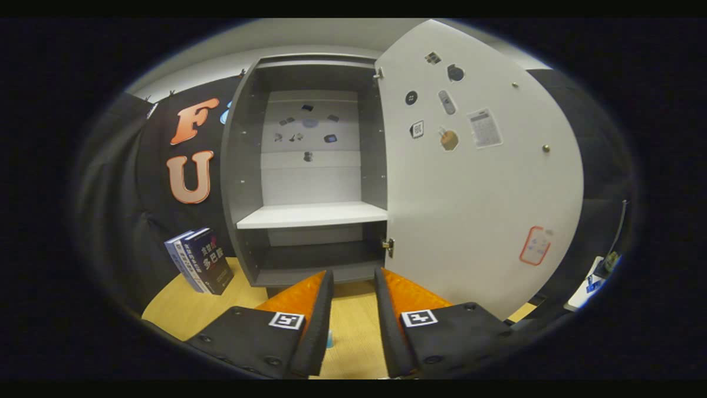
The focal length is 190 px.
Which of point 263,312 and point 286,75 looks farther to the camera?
point 286,75

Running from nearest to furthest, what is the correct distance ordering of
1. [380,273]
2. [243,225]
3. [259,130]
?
[380,273], [243,225], [259,130]

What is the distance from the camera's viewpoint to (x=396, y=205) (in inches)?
16.63

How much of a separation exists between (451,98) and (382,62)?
330mm

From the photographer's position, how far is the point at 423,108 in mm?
289

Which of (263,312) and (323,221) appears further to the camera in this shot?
(323,221)

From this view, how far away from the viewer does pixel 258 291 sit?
52.3cm

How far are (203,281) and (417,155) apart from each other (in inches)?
28.31

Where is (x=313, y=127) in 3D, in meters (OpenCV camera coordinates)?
(-0.150, -0.311, 0.673)

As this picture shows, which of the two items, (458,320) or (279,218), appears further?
(279,218)

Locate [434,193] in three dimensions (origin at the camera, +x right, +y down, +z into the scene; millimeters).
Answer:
(131, -11, 295)

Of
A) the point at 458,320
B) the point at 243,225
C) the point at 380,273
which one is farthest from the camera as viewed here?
the point at 243,225

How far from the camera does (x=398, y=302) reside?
91 millimetres

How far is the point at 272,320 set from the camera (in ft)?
0.21

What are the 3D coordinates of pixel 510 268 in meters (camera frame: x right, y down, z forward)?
(0.179, 0.088, 0.150)

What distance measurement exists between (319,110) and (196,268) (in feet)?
2.55

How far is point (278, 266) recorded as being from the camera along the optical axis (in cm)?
56.5

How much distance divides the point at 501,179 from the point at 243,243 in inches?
20.92

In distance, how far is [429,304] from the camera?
84mm

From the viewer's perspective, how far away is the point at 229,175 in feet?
1.19

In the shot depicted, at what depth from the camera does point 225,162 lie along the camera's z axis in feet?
1.11

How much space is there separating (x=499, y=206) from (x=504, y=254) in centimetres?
6.5

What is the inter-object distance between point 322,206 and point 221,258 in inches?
17.11
